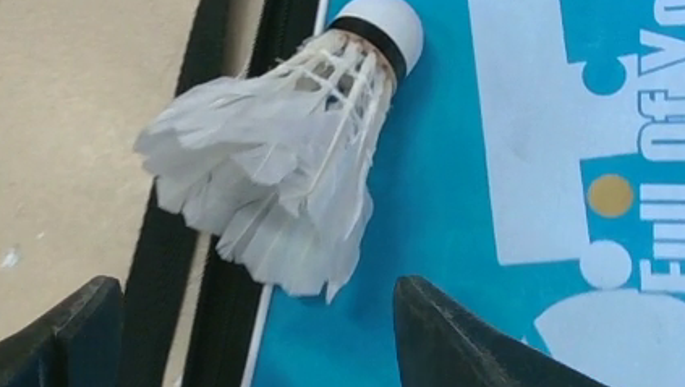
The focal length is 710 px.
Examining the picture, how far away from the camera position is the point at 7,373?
3.41 inches

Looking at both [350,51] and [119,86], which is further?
[119,86]

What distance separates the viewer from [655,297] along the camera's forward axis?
0.197m

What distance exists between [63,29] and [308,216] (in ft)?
0.414

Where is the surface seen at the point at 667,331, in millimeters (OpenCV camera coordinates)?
(85, 37, 195)

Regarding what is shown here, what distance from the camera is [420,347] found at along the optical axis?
12.5cm

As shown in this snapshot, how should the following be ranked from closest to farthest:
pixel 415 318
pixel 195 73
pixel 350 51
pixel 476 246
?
pixel 415 318 < pixel 350 51 < pixel 476 246 < pixel 195 73

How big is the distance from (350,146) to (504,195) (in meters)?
0.055

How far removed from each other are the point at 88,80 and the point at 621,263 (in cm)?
17.5

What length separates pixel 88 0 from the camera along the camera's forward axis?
239 mm

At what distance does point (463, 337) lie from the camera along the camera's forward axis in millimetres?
107

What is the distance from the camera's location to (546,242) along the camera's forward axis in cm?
20.3

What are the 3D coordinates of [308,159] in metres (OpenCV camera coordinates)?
(-0.009, -0.008, 0.169)

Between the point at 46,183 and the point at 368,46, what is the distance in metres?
0.118

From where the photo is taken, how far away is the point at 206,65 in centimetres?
22.8

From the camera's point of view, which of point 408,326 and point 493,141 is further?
point 493,141

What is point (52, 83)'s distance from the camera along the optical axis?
0.766 feet

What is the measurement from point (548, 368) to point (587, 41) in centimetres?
13.5

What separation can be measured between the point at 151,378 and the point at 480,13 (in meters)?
0.147

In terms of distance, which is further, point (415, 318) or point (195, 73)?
point (195, 73)

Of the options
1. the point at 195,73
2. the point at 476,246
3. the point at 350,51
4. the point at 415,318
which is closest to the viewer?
the point at 415,318

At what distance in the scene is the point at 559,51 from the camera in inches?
8.20

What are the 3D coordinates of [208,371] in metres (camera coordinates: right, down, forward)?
(-0.040, 0.053, 0.205)
